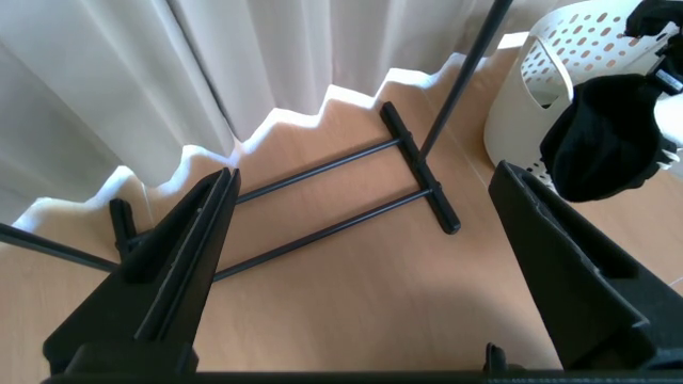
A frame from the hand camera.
The depth of the point at 319,281 is 0.833 m.
Of the point at 460,160 and the point at 145,35, the one with the larger depth is the point at 460,160.
The point at 122,156 is at a depth of 0.744 m.
Relative to the camera, the point at 332,166 sits at a depth of 0.940 m.
